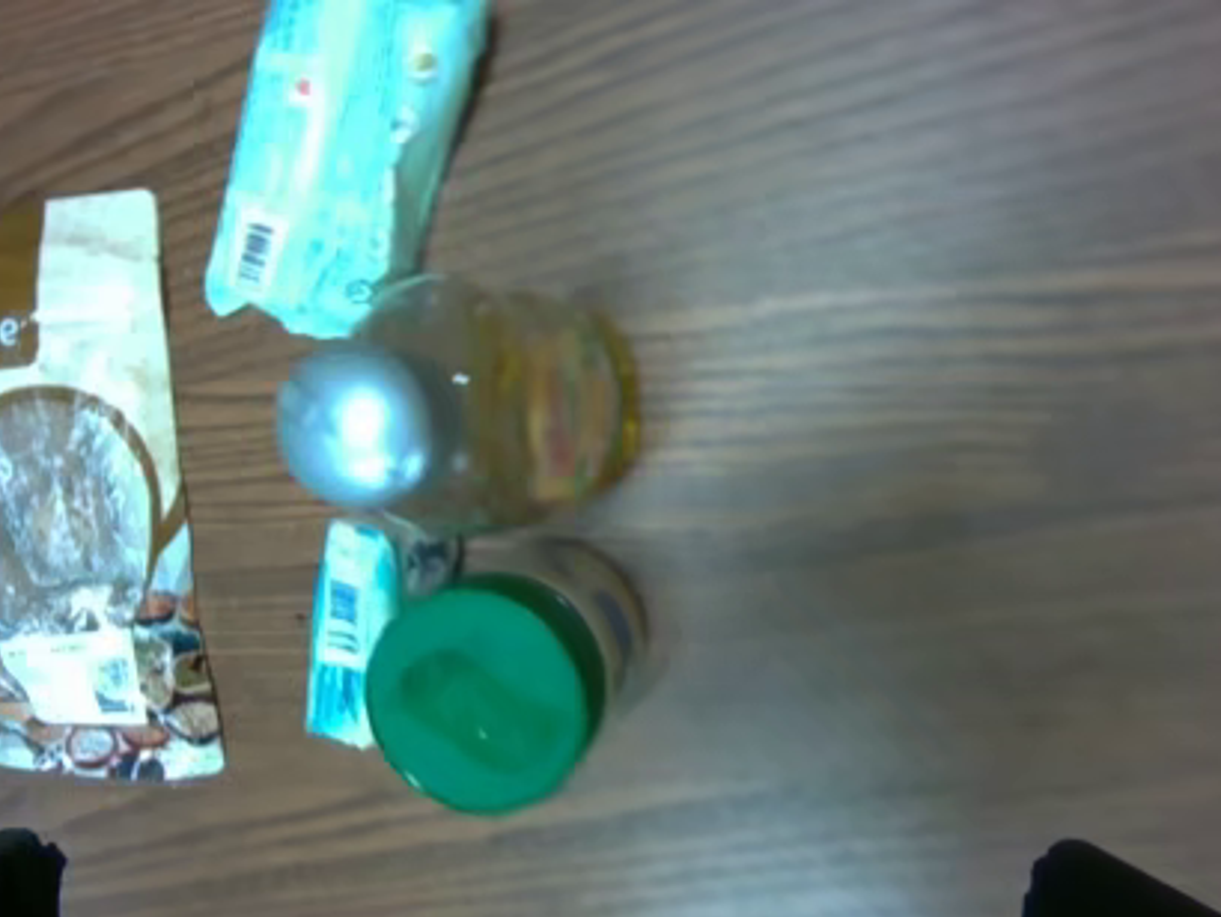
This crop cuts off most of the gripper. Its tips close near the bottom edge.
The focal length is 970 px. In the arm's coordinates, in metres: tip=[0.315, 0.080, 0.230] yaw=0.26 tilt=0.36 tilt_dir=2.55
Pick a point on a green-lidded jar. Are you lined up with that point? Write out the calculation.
Green-lidded jar: at (504, 659)
Going straight down, the gripper lands at: (744, 528)
Gap right in the image ~ -0.057 m
Gap up in the image ~ -0.027 m
Image right, in the arm's axes = (cos(yaw), sin(yaw)) = (cos(0.26), sin(0.26)) = (0.966, 0.257)
Image up, in the arm's axes = (-sin(yaw), cos(yaw)) = (-0.257, 0.966)
Move = gap right * image right + gap up * image up = -0.057 * (0.966, 0.257) + (-0.027) * (-0.257, 0.966) = (-0.048, -0.041) m
Goal = tip + move = (0.315, 0.080) + (-0.048, -0.041) = (0.267, 0.039) m
Distance to move = sqrt((-0.048)**2 + (-0.041)**2) = 0.063 m
Lined up (within 0.02 m)? 0.063 >= 0.02, so no
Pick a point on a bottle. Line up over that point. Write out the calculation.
Bottle: at (460, 427)
Going straight down, the gripper lands at: (744, 528)
Gap right in the image ~ -0.046 m
Gap up in the image ~ 0.039 m
Image right, in the arm's axes = (cos(yaw), sin(yaw)) = (cos(0.26), sin(0.26)) = (0.966, 0.257)
Image up, in the arm's axes = (-sin(yaw), cos(yaw)) = (-0.257, 0.966)
Move = gap right * image right + gap up * image up = -0.046 * (0.966, 0.257) + 0.039 * (-0.257, 0.966) = (-0.054, 0.026) m
Goal = tip + move = (0.315, 0.080) + (-0.054, 0.026) = (0.261, 0.106) m
Distance to move = sqrt((-0.054)**2 + 0.026**2) = 0.060 m
Lined up before the move (within 0.02 m)? 0.060 >= 0.02, so no
